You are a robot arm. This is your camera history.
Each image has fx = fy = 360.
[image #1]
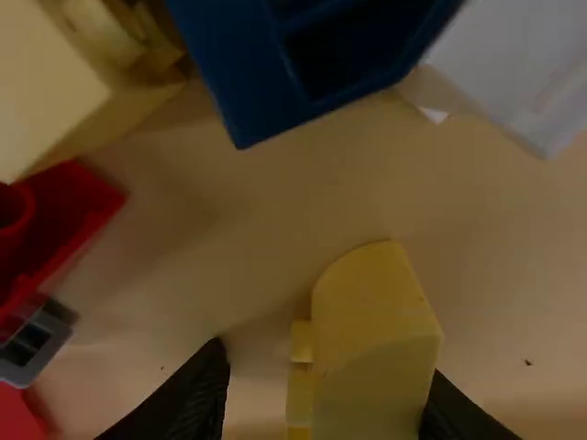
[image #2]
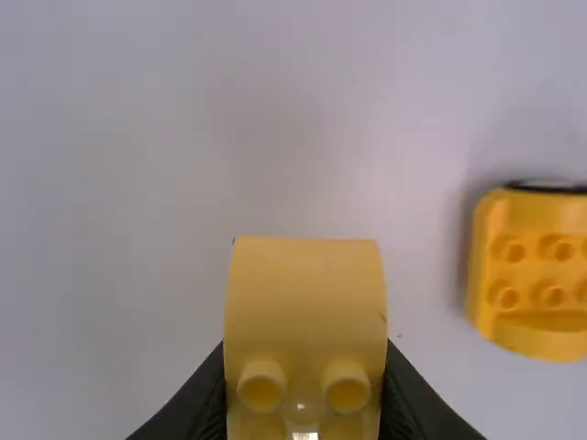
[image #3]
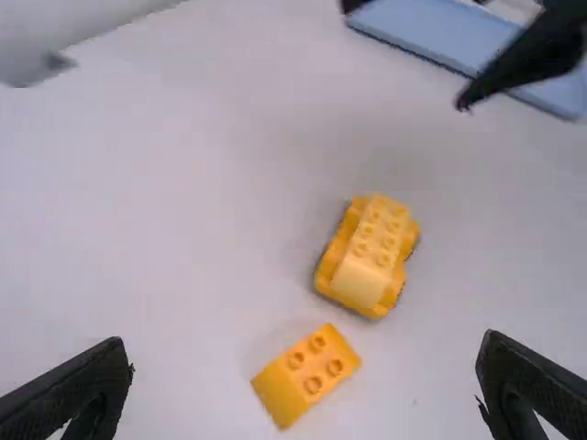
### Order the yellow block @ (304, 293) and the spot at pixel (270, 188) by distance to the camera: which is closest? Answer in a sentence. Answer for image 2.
Depth-wise, of the yellow block @ (304, 293) and the spot at pixel (270, 188), the nearer is the yellow block @ (304, 293).

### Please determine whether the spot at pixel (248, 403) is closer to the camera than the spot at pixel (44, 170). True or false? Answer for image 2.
True.

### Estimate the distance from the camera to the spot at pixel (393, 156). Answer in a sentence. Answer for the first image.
The z-distance from the camera to the spot at pixel (393, 156) is 7.4 cm.

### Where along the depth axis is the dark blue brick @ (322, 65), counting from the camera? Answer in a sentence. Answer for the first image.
The dark blue brick @ (322, 65) has a depth from the camera of 3.7 cm.

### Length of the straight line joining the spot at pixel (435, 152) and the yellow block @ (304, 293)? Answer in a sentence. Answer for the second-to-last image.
A straight line from the spot at pixel (435, 152) to the yellow block @ (304, 293) would be 9.1 cm long.

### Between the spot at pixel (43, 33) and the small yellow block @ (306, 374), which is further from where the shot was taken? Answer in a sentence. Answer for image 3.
For the small yellow block @ (306, 374) versus the spot at pixel (43, 33), the deeper object is the spot at pixel (43, 33).

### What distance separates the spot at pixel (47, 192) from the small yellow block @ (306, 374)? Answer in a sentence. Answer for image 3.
Between the spot at pixel (47, 192) and the small yellow block @ (306, 374), the distance is 23.0 cm.

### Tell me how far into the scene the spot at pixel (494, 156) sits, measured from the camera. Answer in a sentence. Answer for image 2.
Along the camera's viewing axis, the spot at pixel (494, 156) is 13.6 cm out.

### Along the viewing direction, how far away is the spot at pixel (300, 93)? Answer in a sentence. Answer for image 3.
Seen from the camera, the spot at pixel (300, 93) lies at a depth of 40.9 cm.

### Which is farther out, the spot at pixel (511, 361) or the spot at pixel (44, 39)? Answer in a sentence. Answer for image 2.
Comparing the spot at pixel (44, 39) and the spot at pixel (511, 361), the more distant object is the spot at pixel (511, 361).

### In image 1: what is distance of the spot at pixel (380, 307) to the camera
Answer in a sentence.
Looking through the camera, the spot at pixel (380, 307) is about 6.5 cm away.

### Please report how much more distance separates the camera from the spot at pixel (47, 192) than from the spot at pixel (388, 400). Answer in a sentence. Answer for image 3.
Along the viewing axis, the spot at pixel (47, 192) lies beyond the spot at pixel (388, 400) by 4.6 cm.

